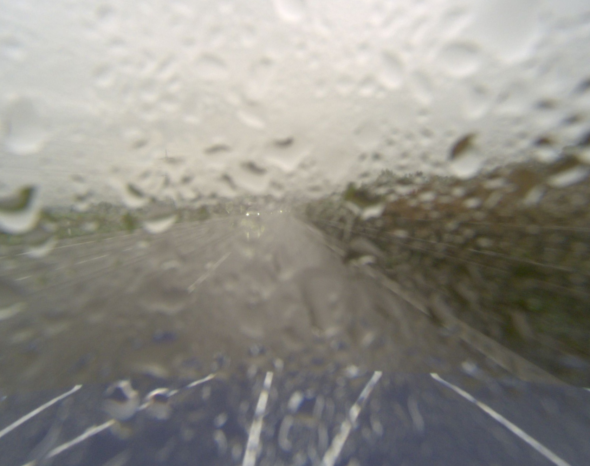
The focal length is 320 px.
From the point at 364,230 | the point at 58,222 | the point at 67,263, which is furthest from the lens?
the point at 58,222

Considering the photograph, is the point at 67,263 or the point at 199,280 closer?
the point at 199,280

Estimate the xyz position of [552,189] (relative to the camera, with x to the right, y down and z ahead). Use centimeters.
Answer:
(368, -64, 490)

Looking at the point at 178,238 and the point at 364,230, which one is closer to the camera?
the point at 364,230

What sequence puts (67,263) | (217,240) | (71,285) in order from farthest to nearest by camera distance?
(217,240), (67,263), (71,285)

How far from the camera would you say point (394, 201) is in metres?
15.4

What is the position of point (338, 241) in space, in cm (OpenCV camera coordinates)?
(177, 35, 1413)

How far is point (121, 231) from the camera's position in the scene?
88.1 ft

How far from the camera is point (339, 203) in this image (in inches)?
627

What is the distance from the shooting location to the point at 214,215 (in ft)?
229

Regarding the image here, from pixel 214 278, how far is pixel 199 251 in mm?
5254

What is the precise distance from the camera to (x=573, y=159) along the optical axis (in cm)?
3321

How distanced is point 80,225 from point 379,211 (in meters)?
25.8

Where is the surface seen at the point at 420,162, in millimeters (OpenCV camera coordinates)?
(13531, -7845, 36059)

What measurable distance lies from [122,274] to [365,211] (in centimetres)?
882

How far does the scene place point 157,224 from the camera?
35.6 m

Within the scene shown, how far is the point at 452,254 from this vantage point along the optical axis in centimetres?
861

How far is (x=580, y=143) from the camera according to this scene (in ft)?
109

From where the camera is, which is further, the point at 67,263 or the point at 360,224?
the point at 360,224

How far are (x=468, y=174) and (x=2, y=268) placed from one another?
58969 millimetres

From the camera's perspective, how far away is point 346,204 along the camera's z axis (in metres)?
14.6

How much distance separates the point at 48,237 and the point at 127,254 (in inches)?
488

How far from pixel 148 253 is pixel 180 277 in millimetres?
5242
